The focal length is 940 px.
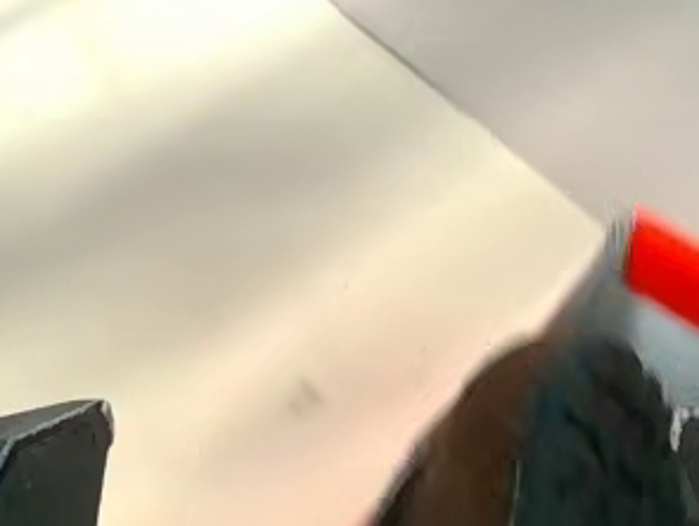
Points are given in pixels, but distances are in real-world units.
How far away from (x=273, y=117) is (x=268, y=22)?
1.67 inches

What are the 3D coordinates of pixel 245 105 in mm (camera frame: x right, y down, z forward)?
(-34, -51, 317)

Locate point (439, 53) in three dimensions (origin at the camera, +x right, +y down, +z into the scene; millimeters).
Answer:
(31, -71, 332)

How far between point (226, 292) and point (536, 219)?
99 mm

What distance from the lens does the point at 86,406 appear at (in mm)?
97

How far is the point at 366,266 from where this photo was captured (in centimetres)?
28.5

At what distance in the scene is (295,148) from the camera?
30.8 centimetres

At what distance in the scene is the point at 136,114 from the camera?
0.313 metres

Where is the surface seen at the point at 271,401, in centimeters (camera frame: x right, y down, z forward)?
(-2.2, 3.9, 25.9)

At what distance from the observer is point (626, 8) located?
0.345 meters

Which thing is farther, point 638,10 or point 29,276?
point 638,10

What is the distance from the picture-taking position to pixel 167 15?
33.8cm

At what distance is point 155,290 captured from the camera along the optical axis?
10.92 inches

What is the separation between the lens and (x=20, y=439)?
0.077m

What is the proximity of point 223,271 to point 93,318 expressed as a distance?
0.041 metres

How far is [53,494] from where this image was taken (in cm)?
8.1

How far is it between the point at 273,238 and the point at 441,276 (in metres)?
0.052

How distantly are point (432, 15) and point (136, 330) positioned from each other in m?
0.156

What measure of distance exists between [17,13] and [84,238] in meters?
0.100
